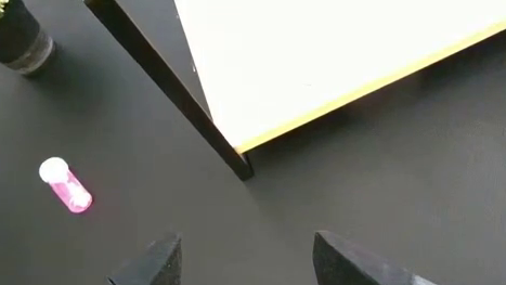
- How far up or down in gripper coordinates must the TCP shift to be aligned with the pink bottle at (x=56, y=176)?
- 47 mm down
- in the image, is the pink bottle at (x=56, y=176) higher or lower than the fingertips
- Higher
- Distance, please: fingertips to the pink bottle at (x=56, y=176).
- About 285 mm
